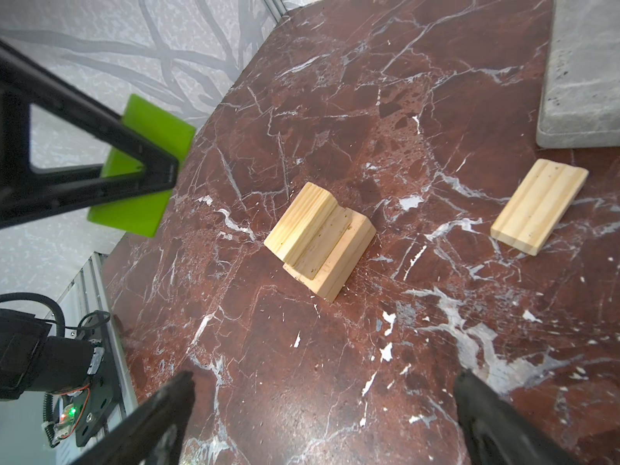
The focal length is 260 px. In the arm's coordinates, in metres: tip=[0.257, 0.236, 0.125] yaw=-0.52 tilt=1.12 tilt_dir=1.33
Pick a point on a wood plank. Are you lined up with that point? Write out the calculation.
Wood plank: pixel (549, 188)
Spot straight below the gripper: (405, 398)
Offset right in the image: about 0.123 m
Offset up in the image: about 0.110 m
Image right, in the arm's axes = (cos(yaw), sin(yaw)) = (cos(-0.52), sin(-0.52)) = (0.868, -0.497)
Image up, in the arm's axes = (-sin(yaw), cos(yaw)) = (0.497, 0.868)
Move = offset right * image right + offset up * image up = 0.123 * (0.868, -0.497) + 0.110 * (0.497, 0.868) = (0.161, 0.034) m
New position = tip + move = (0.257, 0.236) + (0.161, 0.034) = (0.418, 0.270) m
Distance to move = sqrt(0.161^2 + 0.034^2) = 0.165 m
Lined up (within 0.02 m)? 0.165 >= 0.02, so no
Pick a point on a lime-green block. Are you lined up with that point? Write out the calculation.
Lime-green block: pixel (135, 215)
Spot straight below the gripper: (405, 398)
Offset right in the image: about -0.080 m
Offset up in the image: about 0.072 m
Image right, in the arm's axes = (cos(yaw), sin(yaw)) = (cos(-0.52), sin(-0.52)) = (0.868, -0.497)
Image up, in the arm's axes = (-sin(yaw), cos(yaw)) = (0.497, 0.868)
Move = offset right * image right + offset up * image up = -0.080 * (0.868, -0.497) + 0.072 * (0.497, 0.868) = (-0.034, 0.102) m
New position = tip + move = (0.257, 0.236) + (-0.034, 0.102) = (0.223, 0.338) m
Distance to move = sqrt((-0.034)^2 + 0.102^2) = 0.108 m
Lined up (within 0.02 m)? 0.108 >= 0.02, so no
